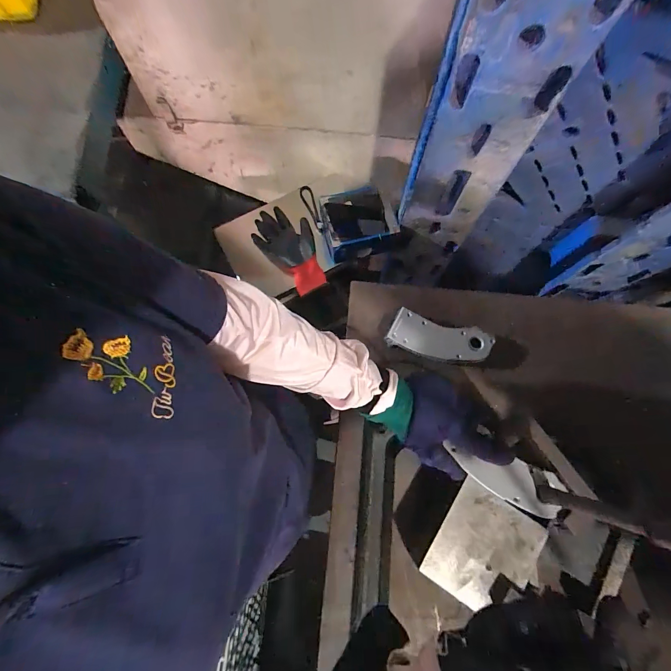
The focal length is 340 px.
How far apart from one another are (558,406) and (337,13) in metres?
0.771

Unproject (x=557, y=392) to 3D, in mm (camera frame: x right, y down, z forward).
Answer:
(401, 103, 620)

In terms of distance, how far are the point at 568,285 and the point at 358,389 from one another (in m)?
0.739

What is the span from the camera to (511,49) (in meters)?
0.390

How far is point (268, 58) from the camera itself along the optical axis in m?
0.620

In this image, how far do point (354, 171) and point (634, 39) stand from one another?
511 mm

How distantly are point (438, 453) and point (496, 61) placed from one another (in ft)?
1.577

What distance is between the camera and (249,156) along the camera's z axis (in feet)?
2.696

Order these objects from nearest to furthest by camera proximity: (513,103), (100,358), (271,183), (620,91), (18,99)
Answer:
(100,358)
(513,103)
(620,91)
(18,99)
(271,183)

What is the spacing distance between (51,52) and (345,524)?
3.146 feet

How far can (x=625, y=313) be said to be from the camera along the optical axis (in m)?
0.628

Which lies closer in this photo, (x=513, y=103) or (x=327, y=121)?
(x=513, y=103)

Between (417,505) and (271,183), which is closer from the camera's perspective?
(417,505)

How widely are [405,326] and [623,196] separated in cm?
55.7

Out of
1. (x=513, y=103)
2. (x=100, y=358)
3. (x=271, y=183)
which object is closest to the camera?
(x=100, y=358)

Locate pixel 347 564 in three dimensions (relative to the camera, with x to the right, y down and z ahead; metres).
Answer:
(0.019, 0.362, 0.542)

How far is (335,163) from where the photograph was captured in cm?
80.5

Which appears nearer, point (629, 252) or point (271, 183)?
point (629, 252)

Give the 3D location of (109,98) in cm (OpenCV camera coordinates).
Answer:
(-46.4, -48.6, 70.6)

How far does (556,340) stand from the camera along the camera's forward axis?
643mm

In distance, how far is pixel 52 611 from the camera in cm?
15.0

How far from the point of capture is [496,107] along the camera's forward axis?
459 millimetres

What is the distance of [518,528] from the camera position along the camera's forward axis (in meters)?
0.429
